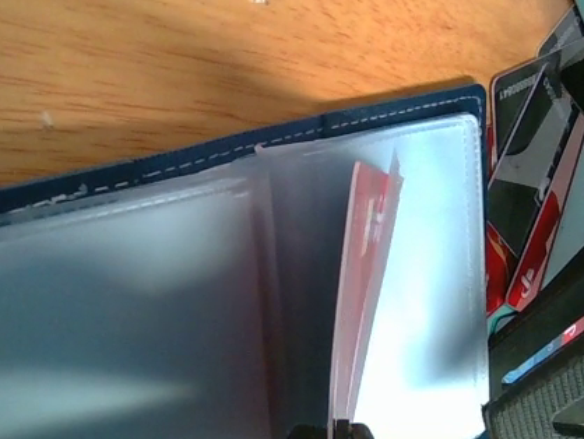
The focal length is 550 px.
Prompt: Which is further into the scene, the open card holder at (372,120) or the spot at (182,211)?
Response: The open card holder at (372,120).

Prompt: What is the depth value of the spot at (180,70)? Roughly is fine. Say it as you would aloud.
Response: Ten centimetres.

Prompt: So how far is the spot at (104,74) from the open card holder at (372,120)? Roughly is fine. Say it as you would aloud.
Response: Six centimetres.

